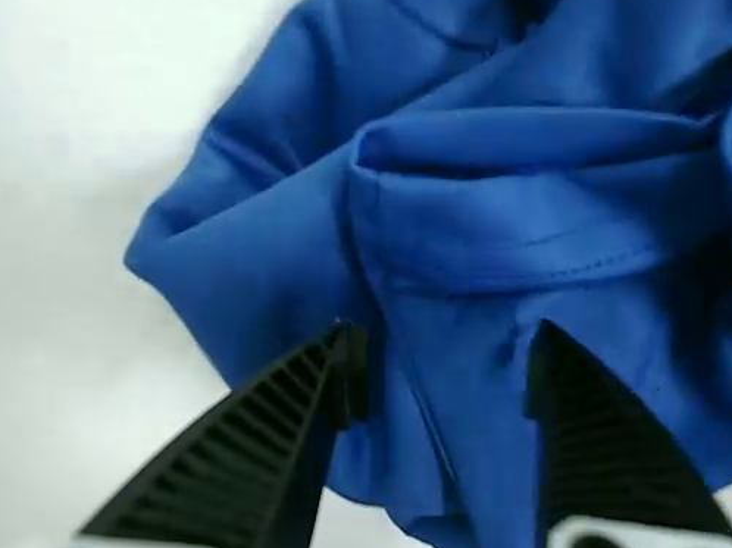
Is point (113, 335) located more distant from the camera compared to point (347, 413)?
yes
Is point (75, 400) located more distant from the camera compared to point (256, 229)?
yes
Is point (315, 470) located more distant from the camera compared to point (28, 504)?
no
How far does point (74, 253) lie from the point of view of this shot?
6.7 inches
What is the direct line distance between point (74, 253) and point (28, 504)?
3.6 inches
